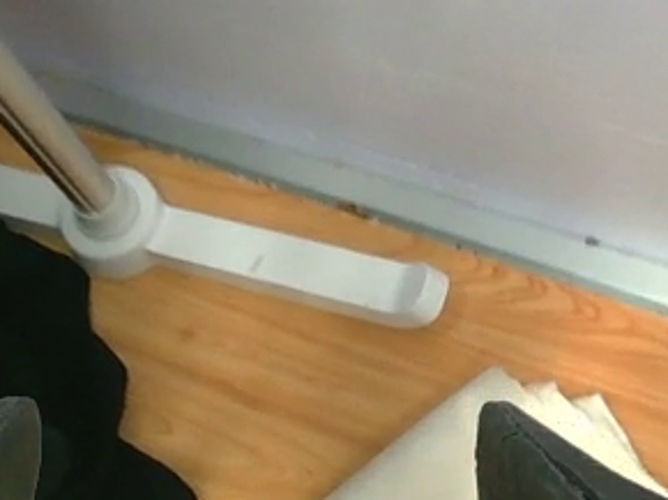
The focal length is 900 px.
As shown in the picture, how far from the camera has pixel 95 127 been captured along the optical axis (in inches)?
22.79

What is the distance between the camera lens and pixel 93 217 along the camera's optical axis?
46.9cm

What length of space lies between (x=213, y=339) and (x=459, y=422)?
5.47 inches

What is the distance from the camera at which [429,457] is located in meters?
0.423

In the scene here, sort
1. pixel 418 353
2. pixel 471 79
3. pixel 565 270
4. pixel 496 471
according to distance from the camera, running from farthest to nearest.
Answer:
pixel 565 270
pixel 418 353
pixel 471 79
pixel 496 471

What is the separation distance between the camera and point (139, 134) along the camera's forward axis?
57.0cm

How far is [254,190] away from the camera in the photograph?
1.703 feet

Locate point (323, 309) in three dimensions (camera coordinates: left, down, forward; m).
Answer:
(0.006, 0.032, 0.479)

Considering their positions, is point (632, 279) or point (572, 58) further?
point (632, 279)

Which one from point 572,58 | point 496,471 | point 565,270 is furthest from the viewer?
point 565,270

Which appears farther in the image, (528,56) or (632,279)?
(632,279)

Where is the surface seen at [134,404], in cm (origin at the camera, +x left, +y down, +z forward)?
(10.5, 8.2, 46.5)

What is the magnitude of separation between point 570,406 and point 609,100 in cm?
14.1

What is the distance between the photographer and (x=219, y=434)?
0.453m

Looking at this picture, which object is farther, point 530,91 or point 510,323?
point 510,323

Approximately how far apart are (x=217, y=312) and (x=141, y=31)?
0.536ft

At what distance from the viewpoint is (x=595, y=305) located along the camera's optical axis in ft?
1.529

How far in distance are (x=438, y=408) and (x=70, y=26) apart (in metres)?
0.310

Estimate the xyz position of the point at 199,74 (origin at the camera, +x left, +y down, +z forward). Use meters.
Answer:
(0.078, -0.100, 0.521)

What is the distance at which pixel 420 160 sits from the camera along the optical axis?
1.655ft

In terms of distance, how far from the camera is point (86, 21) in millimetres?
522

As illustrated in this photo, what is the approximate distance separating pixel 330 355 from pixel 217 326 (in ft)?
0.211

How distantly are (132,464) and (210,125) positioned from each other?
224 mm
